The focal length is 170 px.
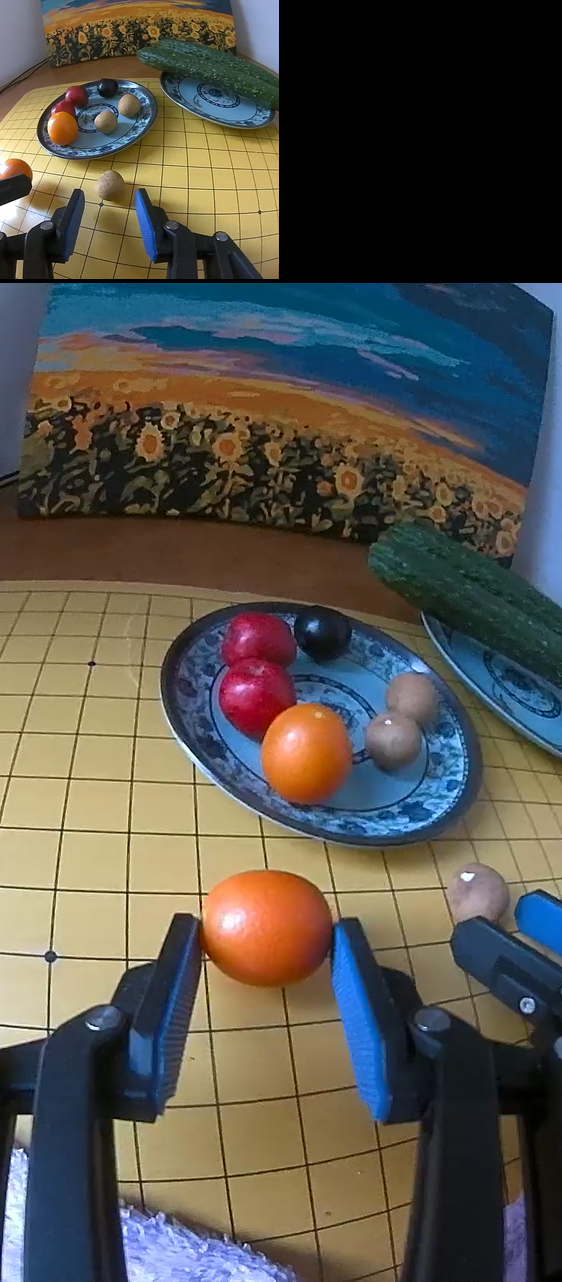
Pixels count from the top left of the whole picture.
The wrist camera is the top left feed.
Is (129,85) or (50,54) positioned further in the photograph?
(50,54)

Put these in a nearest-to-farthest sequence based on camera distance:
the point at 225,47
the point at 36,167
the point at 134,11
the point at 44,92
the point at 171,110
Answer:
the point at 36,167, the point at 171,110, the point at 44,92, the point at 134,11, the point at 225,47

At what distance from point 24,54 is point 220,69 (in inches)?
20.38

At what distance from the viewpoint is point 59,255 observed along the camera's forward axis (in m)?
0.05

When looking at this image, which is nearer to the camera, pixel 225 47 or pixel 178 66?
pixel 178 66

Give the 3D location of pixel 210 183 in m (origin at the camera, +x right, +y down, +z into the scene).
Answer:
(0.064, 0.037, 0.137)

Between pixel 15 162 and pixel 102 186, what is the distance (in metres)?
0.08

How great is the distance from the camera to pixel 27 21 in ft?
1.07

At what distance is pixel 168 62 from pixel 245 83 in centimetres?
10.6

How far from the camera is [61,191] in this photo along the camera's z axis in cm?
13.7

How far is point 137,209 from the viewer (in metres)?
0.11

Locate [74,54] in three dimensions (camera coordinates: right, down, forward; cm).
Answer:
(-15.3, -21.7, 36.6)

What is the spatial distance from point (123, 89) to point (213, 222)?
19.8 centimetres

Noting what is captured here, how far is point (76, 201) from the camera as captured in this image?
0.10m

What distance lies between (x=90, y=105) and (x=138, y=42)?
237 mm

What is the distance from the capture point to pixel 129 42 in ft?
1.16

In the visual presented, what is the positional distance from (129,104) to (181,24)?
11.83 inches

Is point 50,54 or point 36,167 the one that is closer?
point 36,167

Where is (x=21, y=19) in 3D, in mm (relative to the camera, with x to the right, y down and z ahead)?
(-322, -369, 310)

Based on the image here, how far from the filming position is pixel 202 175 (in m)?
0.14

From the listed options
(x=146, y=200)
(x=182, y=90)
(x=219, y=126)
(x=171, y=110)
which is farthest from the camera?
(x=182, y=90)

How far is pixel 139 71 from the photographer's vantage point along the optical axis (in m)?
0.30

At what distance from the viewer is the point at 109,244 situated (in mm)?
105
